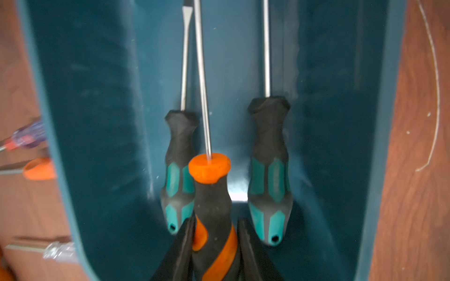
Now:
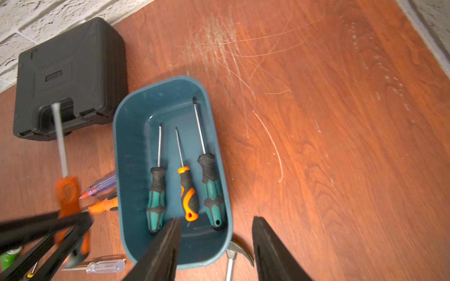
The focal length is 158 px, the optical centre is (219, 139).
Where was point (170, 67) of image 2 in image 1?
out of view
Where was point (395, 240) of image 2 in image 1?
out of view
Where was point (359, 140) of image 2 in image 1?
out of view
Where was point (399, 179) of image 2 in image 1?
out of view
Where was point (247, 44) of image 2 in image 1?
out of view
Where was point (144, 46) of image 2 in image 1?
out of view
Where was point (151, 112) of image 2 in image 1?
out of view
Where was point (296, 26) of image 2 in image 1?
out of view
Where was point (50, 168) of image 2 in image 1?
out of view
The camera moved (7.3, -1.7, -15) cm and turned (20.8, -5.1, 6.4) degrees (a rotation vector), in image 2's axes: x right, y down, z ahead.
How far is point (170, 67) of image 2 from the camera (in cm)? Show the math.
Same point in image 1: out of view, so can't triangulate
Depth ≈ 32.2 cm
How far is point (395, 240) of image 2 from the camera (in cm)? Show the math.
Same point in image 1: out of view, so can't triangulate
Depth ≈ 20.4 cm
